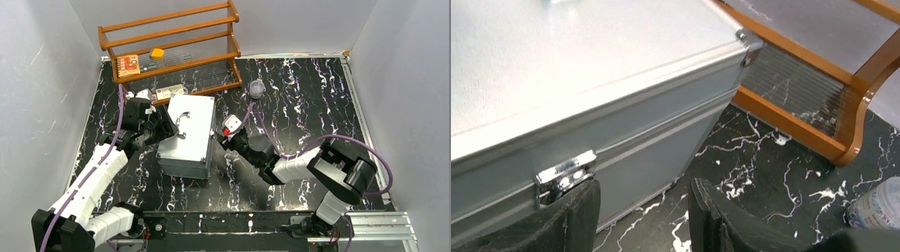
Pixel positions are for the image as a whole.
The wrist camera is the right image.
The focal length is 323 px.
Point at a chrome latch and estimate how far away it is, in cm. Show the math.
Position in the image: (566, 174)
Edge pixels: (535, 192), (595, 162)
Span in pixels = √((595 - 535)² + (192 - 162)²) = 67 px
Actual span ≈ 2.8 cm
Depth = focal length × actual span / span in pixels = 323 × 2.8 / 67 = 13.5 cm
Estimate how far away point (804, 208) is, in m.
0.329
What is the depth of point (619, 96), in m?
0.130
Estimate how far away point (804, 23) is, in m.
0.503
